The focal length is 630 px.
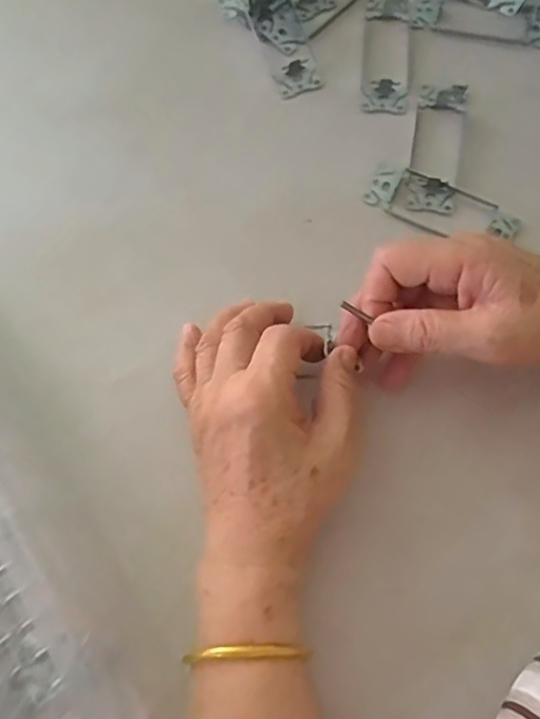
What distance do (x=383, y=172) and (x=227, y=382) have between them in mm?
206

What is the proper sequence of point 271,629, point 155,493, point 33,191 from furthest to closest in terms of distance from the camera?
1. point 33,191
2. point 155,493
3. point 271,629

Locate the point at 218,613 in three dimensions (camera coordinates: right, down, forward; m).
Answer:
(-0.025, 0.125, 0.316)

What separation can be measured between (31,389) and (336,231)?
22.6cm

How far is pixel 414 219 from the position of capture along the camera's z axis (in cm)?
43.7

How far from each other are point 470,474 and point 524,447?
0.040m

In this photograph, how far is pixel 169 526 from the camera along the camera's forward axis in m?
0.402

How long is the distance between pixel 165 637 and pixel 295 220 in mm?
281

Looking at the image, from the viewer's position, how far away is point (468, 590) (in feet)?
1.166

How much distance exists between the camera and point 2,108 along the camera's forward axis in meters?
0.475

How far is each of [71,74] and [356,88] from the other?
0.224 m

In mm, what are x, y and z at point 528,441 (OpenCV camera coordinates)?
(160, 51, 388)

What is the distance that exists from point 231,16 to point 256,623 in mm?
434

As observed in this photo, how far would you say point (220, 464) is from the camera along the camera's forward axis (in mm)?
335

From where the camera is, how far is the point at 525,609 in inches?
13.71

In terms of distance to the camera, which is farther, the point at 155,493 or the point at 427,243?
the point at 155,493

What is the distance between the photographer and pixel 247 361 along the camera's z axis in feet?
1.148

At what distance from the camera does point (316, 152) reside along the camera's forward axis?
1.499 ft

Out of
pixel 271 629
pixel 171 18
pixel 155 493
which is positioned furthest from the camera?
pixel 171 18

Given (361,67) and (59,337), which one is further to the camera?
(361,67)

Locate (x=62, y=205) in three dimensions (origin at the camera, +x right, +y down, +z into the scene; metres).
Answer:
(-0.149, -0.111, 0.456)

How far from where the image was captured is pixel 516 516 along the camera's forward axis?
374 millimetres

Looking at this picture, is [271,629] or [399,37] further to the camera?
[399,37]
